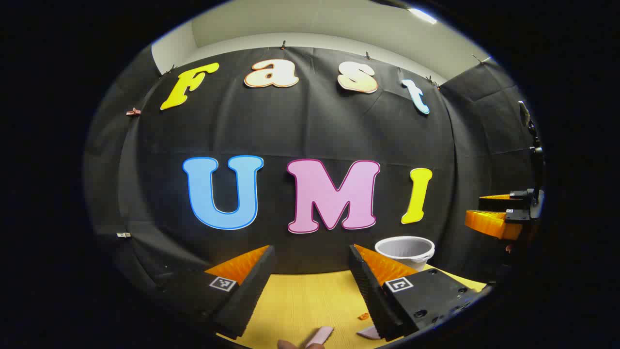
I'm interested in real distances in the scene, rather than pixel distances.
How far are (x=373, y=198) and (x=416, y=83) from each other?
32.29 inches

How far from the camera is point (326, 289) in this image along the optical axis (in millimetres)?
481

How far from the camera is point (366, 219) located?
0.549 m

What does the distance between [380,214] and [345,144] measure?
1.128 ft

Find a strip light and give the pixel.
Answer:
(422, 15)

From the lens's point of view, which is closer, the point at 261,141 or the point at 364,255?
the point at 364,255

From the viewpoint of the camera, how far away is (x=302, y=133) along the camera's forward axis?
1.644 feet

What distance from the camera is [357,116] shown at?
53.6 cm

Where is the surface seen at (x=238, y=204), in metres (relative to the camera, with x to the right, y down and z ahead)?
(-0.243, 0.105, 0.478)

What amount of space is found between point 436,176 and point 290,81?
0.843 meters

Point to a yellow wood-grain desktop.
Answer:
(300,300)

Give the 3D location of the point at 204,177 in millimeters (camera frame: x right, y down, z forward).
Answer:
(-378, 0, 459)

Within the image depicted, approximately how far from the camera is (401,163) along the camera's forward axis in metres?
0.566

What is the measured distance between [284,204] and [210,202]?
0.272 metres

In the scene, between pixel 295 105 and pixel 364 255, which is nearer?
pixel 364 255

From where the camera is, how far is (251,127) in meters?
0.487

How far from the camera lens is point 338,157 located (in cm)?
52.0

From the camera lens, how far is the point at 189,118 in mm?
450
